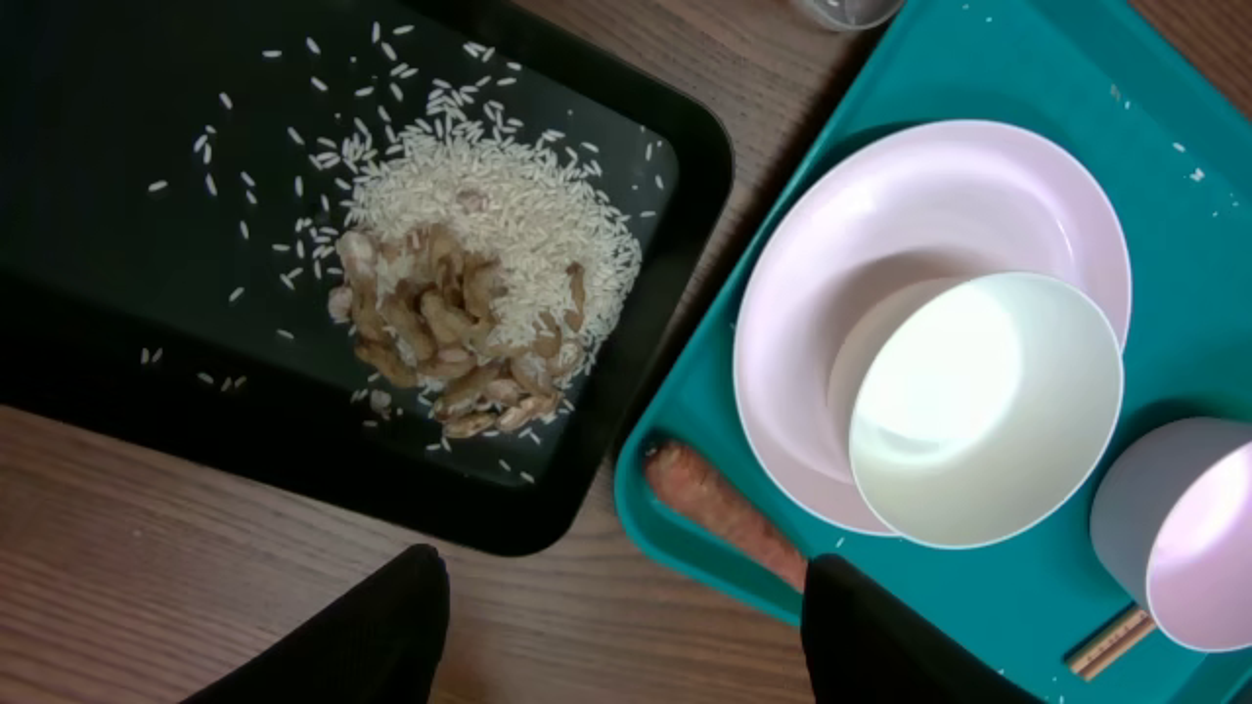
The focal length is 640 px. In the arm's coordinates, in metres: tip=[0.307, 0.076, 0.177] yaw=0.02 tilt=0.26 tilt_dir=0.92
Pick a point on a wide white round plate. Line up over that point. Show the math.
Wide white round plate: pixel (963, 198)
Going straight down, the gripper lands at: (558, 333)
Error right in the picture ≈ 0.174 m
Error up in the picture ≈ 0.054 m
Picture right, in the arm's axes = (cos(yaw), sin(yaw)) = (cos(0.02), sin(0.02)) = (1.000, 0.020)
Picture up, in the arm's axes = (-sin(yaw), cos(yaw)) = (-0.020, 1.000)
Move = error right × picture right + error up × picture up = 0.174 × (1.000, 0.020) + 0.054 × (-0.020, 1.000) = (0.173, 0.057) m
Target = tip + move = (0.307, 0.076) + (0.173, 0.057) = (0.480, 0.133) m
Length of the move = √(0.173² + 0.057²) = 0.182 m
Lined up before the move (within 0.02 m)? 0.182 ≥ 0.02, so no
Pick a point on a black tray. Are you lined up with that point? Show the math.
Black tray: pixel (128, 261)
Going straight down, the gripper lands at: (558, 333)
Error right in the picture ≈ -0.159 m
Error up in the picture ≈ 0.029 m
Picture right, in the arm's axes = (cos(yaw), sin(yaw)) = (cos(0.02), sin(0.02)) = (1.000, 0.020)
Picture up, in the arm's axes = (-sin(yaw), cos(yaw)) = (-0.020, 1.000)
Move = error right × picture right + error up × picture up = -0.159 × (1.000, 0.020) + 0.029 × (-0.020, 1.000) = (-0.160, 0.026) m
Target = tip + move = (0.307, 0.076) + (-0.160, 0.026) = (0.147, 0.102) m
Length of the move = √((-0.160)² + 0.026²) = 0.162 m
Lined up (within 0.02 m)? 0.162 ≥ 0.02, so no
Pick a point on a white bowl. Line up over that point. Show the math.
White bowl: pixel (988, 399)
Going straight down, the gripper lands at: (558, 333)
Error right in the picture ≈ 0.201 m
Error up in the picture ≈ -0.039 m
Picture right, in the arm's axes = (cos(yaw), sin(yaw)) = (cos(0.02), sin(0.02)) = (1.000, 0.020)
Picture up, in the arm's axes = (-sin(yaw), cos(yaw)) = (-0.020, 1.000)
Move = error right × picture right + error up × picture up = 0.201 × (1.000, 0.020) + (-0.039) × (-0.020, 1.000) = (0.202, -0.035) m
Target = tip + move = (0.307, 0.076) + (0.202, -0.035) = (0.509, 0.041) m
Length of the move = √(0.202² + (-0.035)²) = 0.205 m
Lined up before the move (within 0.02 m)? 0.205 ≥ 0.02, so no
